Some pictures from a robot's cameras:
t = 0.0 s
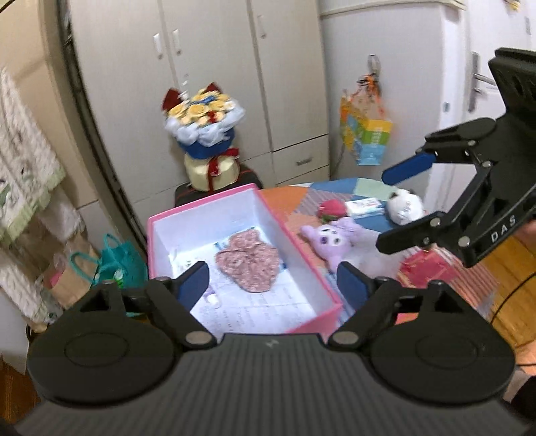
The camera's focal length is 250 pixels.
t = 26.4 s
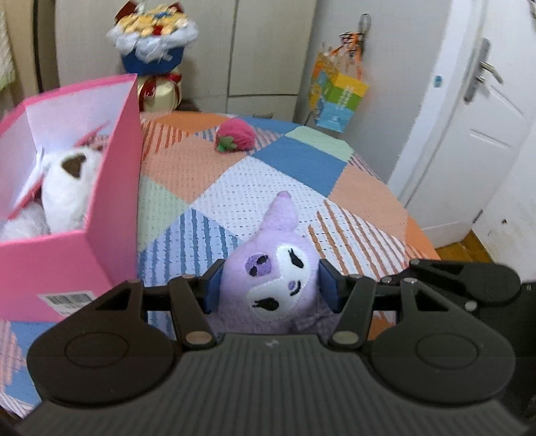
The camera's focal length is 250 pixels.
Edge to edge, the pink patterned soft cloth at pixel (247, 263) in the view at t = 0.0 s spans 4.0 in.
